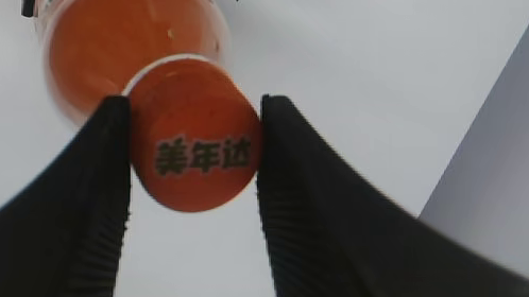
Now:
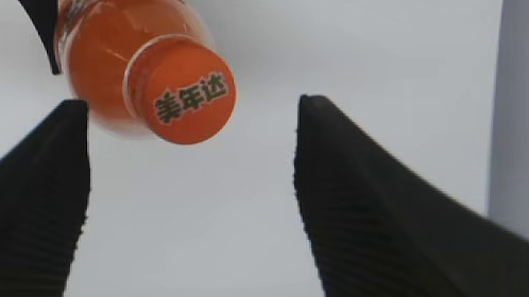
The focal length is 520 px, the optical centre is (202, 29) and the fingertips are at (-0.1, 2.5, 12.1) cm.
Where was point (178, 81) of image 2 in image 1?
[199, 131]
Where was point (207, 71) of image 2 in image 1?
[238, 131]
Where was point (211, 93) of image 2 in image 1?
[231, 160]
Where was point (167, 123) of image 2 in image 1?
[162, 176]
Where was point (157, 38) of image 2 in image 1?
[186, 56]
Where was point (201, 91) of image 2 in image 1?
[220, 153]
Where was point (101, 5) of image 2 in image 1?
out of view
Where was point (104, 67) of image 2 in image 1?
[103, 55]
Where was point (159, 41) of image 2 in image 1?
[190, 61]
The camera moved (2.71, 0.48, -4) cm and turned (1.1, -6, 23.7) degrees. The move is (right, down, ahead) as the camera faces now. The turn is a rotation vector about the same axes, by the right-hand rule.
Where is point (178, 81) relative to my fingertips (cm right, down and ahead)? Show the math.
Same point in image 1: (199, 131)
Lens distortion: small
Corrected for the turn = (199, 131) rotated by (-1.1, 6, -23.7) degrees = (296, 123)
Parallax in x = 296 - 178 = 118 px
Pixels from centre = 296 - 202 = 94 px
Depth = (focal length * move right - pixels from centre * move ahead) / parallax = (520 * 2.71 - 94 * (-4)) / 118 = (1409.2 - (-376)) / 118 = 1785.2 / 118 = 15.1 cm
Right of the camera = (x - centre x) * depth / focal length = (178 - 202) * 15.1 / 520 = -0.7 cm
Down from the camera = (y - centre y) * depth / focal length = (81 - 29) * 15.1 / 520 = 1.5 cm
Offset = (right, down, depth) - fingertips = (-0.7, 1.5, 15.1) - (-0.1, 2.5, 12.1) = (-0.6, -1.0, 3.0) cm
If I closed now, would that point be between the fingertips? no
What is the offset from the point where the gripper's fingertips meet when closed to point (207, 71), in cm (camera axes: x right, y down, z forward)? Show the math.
Same point in image 1: (238, 131)
Lens distortion: small
Corrected for the turn = (238, 131) rotated by (-1.1, 6, -23.7) degrees = (333, 108)
Parallax in x = 333 - 207 = 126 px
Pixels from centre = 333 - 202 = 131 px
Depth = (focal length * move right - pixels from centre * move ahead) / parallax = (520 * 2.71 - 131 * (-4)) / 126 = (1409.2 - (-524)) / 126 = 1933.2 / 126 = 15.3 cm
Right of the camera = (x - centre x) * depth / focal length = (207 - 202) * 15.3 / 520 = 0.1 cm
Down from the camera = (y - centre y) * depth / focal length = (71 - 29) * 15.3 / 520 = 1.2 cm
Offset = (right, down, depth) - fingertips = (0.1, 1.2, 15.3) - (-0.1, 2.5, 12.1) = (0.2, -1.3, 3.2) cm
If I closed now, would that point be between the fingertips? no
